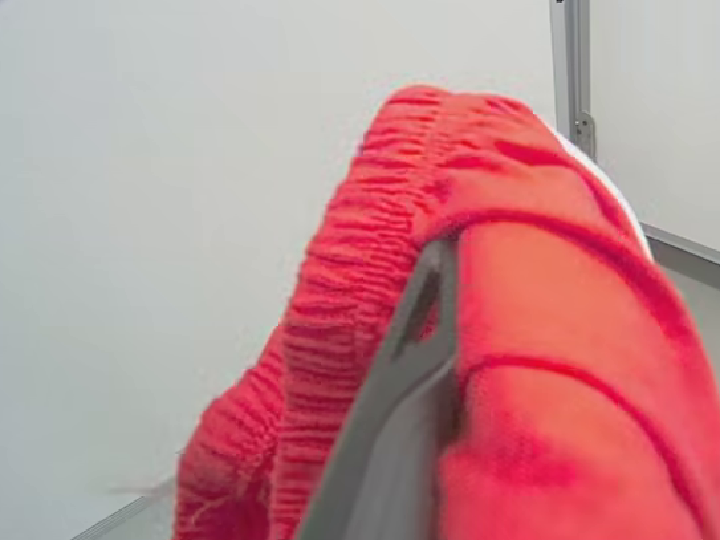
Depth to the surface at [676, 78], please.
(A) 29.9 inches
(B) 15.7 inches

A

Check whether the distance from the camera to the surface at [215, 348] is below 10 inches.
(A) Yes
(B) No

B

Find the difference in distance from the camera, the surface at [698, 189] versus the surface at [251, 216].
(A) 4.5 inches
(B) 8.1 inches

A

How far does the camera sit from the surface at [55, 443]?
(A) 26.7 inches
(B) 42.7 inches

A

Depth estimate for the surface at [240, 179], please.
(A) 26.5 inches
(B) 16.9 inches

A

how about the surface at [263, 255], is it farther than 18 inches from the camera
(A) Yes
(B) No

A

